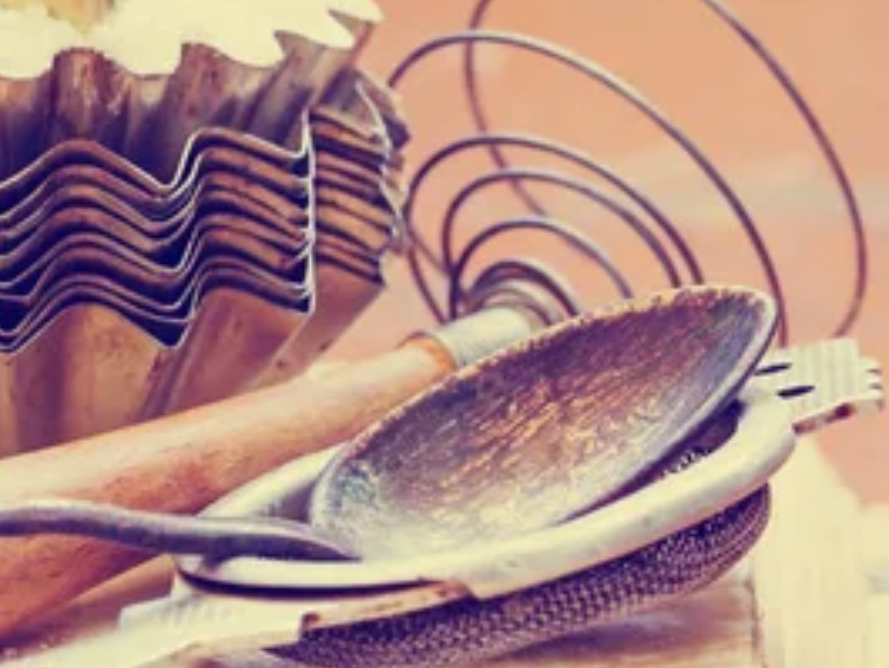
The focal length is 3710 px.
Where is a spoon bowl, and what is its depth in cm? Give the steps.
Position in the image: (541, 424)
Opposite edges: (320, 532), (776, 313)
Apparent size = sqrt((776 - 320)^2 + (532 - 313)^2) = 506 px
True size ≈ 6.1 cm
Distance = focal length * true size / apparent size = 3710 * 6.1 / 506 = 44.7 cm
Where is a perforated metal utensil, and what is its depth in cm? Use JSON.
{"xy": [327, 622], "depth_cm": 40.5}
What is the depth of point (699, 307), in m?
0.45
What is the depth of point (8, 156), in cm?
45.6
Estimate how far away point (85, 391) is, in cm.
46.5
